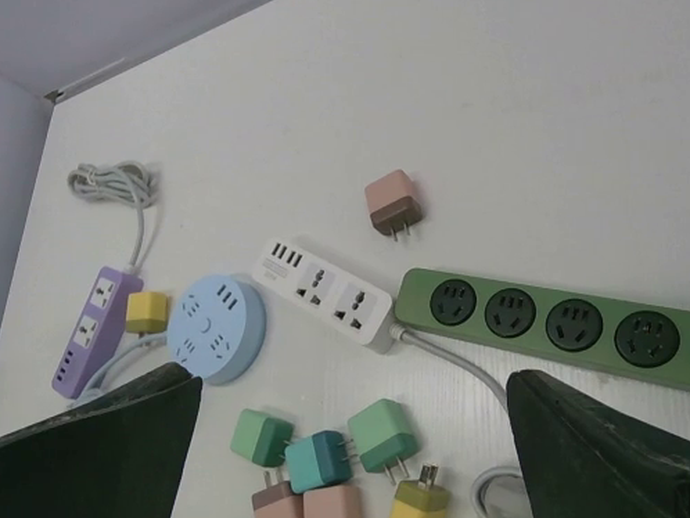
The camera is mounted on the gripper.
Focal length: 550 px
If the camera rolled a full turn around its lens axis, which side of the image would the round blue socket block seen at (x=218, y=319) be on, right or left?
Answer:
left
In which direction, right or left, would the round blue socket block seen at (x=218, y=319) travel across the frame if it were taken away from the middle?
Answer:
left
